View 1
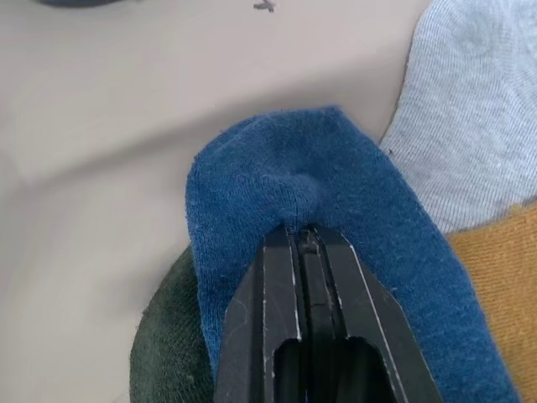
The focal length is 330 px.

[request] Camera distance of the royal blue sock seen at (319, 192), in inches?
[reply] roughly 4.1 inches
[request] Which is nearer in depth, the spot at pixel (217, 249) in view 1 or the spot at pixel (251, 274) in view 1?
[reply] the spot at pixel (251, 274) in view 1
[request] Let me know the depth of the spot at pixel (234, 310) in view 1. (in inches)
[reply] roughly 2.5 inches
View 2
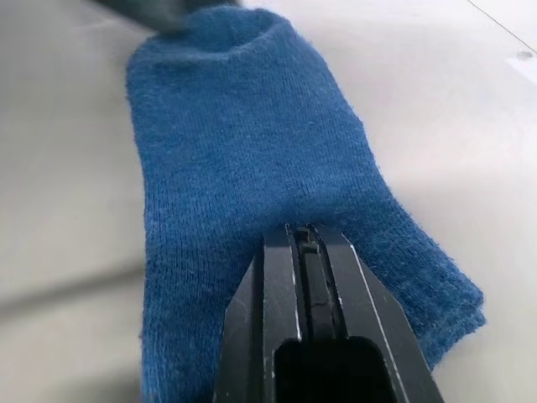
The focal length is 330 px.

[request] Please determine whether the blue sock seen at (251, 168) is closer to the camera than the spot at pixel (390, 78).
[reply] yep
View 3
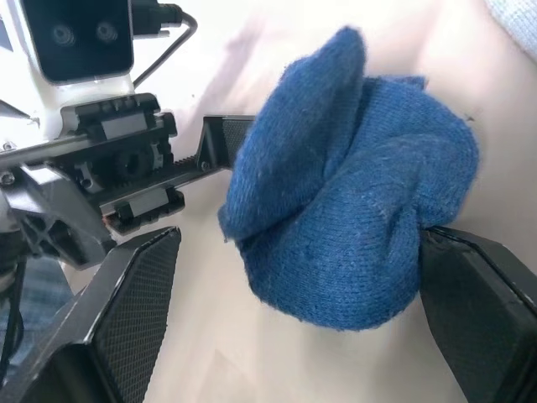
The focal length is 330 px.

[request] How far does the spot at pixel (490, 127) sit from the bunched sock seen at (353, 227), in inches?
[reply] roughly 2.4 inches
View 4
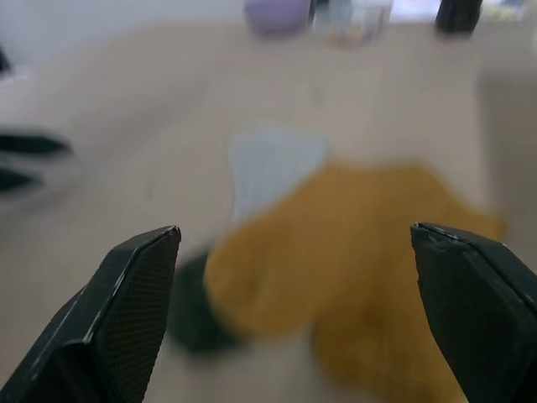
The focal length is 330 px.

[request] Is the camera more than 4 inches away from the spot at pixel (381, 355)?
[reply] yep
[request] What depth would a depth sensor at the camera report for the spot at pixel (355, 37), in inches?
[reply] roughly 19.5 inches
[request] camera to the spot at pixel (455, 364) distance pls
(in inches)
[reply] roughly 3.0 inches
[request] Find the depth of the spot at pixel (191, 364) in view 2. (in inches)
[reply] roughly 2.9 inches
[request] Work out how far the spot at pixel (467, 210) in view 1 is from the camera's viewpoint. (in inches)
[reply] roughly 4.6 inches
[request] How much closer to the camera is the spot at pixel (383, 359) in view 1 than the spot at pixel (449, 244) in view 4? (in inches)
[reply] 1.0 inches
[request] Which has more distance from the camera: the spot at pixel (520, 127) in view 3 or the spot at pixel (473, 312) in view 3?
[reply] the spot at pixel (520, 127) in view 3
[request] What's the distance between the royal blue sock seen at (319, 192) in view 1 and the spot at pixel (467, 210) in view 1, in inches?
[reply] roughly 2.2 inches
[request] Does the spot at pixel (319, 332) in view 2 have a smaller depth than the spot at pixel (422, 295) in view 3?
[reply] yep
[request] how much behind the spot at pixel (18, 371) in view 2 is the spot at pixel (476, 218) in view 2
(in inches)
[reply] roughly 1.7 inches
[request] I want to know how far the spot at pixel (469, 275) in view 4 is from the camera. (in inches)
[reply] roughly 2.8 inches
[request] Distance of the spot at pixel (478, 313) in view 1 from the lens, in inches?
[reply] roughly 3.6 inches
